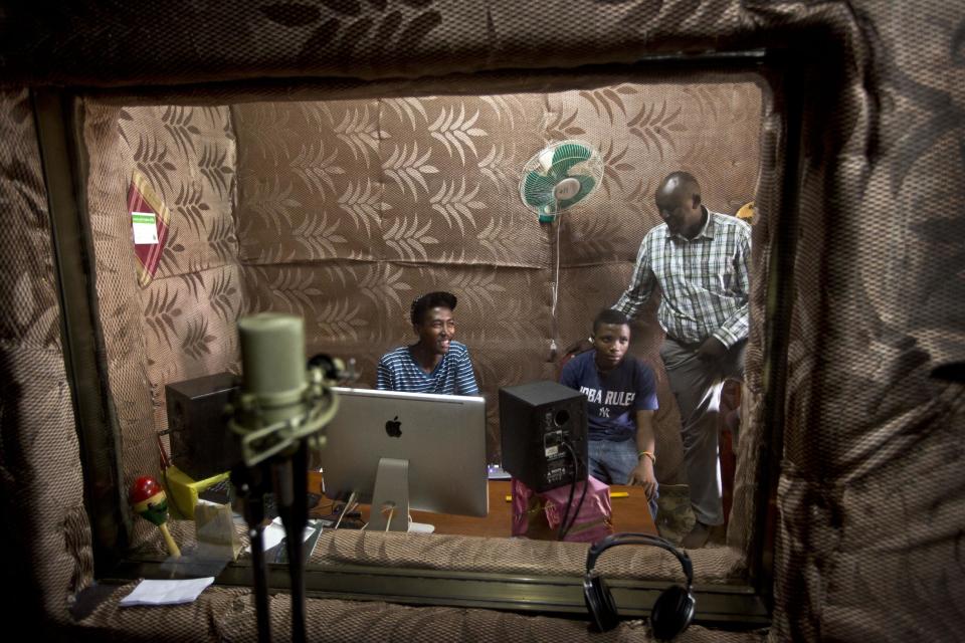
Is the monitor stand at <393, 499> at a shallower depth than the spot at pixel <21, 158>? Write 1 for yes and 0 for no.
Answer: 0
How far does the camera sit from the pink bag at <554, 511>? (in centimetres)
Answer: Maybe 271.3 centimetres.
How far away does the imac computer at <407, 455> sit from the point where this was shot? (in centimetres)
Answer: The imac computer at <407, 455> sits about 273.6 centimetres away.
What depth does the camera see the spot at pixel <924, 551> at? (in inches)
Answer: Approximately 74.7 inches.
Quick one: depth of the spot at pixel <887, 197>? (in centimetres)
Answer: Close to 177.1 centimetres.
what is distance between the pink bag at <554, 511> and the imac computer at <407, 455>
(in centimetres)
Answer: Looks like 56.0 centimetres.
